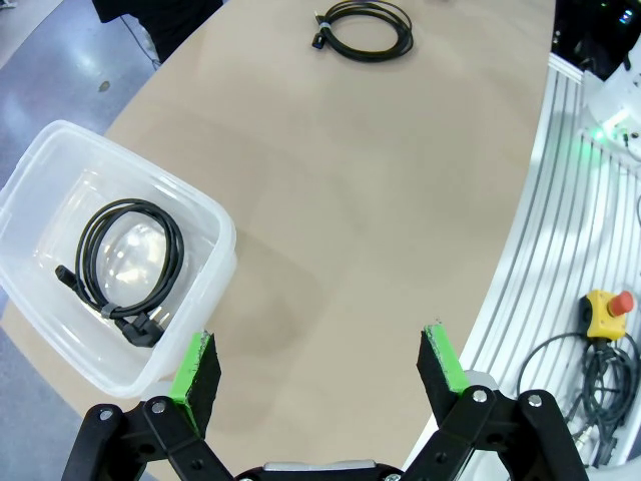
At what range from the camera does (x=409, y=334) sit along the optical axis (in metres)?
0.396

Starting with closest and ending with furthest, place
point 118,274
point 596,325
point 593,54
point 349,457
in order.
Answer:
point 349,457, point 118,274, point 596,325, point 593,54

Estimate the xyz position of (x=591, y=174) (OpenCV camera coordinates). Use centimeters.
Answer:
(58.6, -15.5, 61.4)

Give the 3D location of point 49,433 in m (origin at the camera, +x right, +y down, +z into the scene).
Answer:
(-1.224, 0.846, 1.152)

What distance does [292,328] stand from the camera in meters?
0.402

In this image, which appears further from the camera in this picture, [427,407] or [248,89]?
[248,89]

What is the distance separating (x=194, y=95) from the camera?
1.650ft

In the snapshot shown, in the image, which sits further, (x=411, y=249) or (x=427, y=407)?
(x=411, y=249)

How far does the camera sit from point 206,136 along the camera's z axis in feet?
1.574

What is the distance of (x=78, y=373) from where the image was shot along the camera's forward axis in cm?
38.7

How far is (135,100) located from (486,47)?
605 mm

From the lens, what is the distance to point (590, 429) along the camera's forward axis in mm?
448

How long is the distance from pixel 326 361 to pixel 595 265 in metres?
0.564

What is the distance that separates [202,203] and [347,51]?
0.350 metres

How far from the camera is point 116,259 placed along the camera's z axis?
0.426 m

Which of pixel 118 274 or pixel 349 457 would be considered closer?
pixel 349 457

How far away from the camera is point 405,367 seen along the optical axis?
0.385 m

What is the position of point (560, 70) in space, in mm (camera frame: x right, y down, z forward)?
(614, -448, 699)

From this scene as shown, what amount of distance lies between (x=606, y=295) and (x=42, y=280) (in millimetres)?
891

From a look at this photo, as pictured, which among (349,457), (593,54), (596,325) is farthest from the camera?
(593,54)

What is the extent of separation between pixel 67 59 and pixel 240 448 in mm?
2613

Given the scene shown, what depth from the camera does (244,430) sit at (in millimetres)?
369

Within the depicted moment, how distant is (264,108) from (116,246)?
28.0 cm
